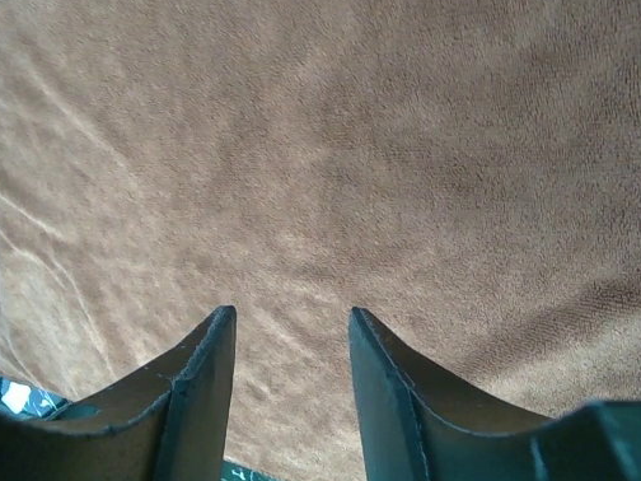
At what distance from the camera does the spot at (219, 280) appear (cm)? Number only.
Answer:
24.5
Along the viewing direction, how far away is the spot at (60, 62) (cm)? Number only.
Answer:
23.5
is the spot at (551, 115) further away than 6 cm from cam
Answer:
Yes
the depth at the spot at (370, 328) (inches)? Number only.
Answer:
4.8
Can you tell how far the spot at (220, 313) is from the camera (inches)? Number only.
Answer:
5.3
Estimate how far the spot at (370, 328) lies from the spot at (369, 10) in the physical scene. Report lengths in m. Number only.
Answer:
0.100
